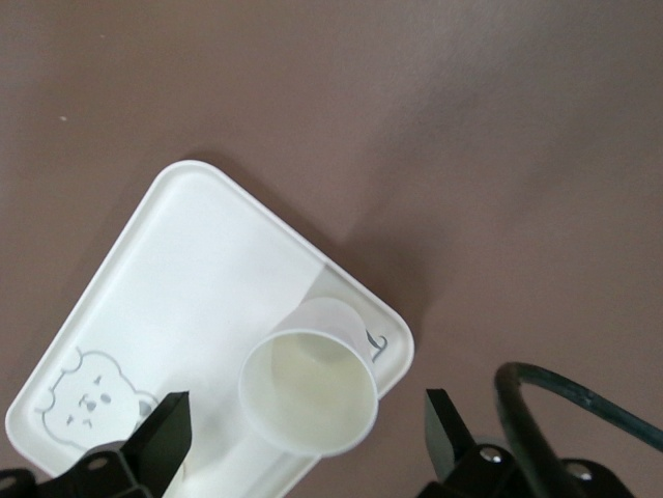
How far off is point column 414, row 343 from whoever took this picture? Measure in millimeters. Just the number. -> 286
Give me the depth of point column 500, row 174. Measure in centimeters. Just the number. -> 25.4
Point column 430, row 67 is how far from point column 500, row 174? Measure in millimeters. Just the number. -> 80
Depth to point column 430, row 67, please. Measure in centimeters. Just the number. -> 24.6
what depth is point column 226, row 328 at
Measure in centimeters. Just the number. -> 29.9
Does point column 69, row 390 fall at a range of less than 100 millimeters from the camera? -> no
